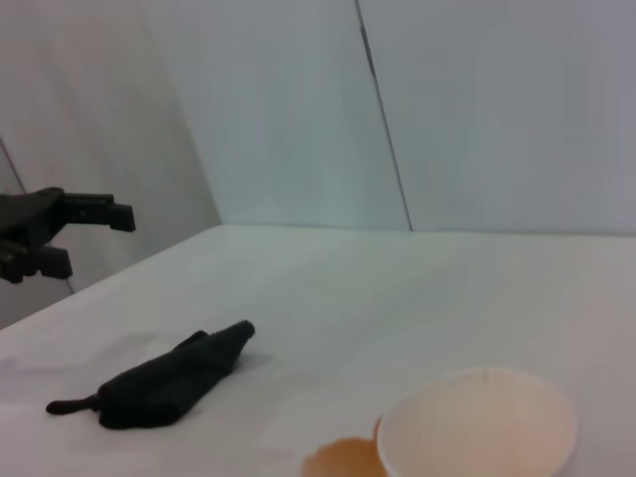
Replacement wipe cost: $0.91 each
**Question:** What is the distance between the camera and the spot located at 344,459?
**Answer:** Around 34.9 cm.

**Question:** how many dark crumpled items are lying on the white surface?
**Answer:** There is one.

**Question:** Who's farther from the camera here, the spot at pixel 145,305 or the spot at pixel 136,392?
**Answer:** The spot at pixel 145,305.

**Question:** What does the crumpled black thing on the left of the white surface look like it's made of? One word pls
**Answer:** Fabric

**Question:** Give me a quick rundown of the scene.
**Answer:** A white tabletop sits in front of pale wall panels with a dark seam between them. A dark crumpled item lies on the left, and a blurry whitish rounded object with an orange-brown part is close to the camera at the bottom. Black gripper fingers poke in from the left edge.

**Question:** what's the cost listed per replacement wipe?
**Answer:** $0.91 each

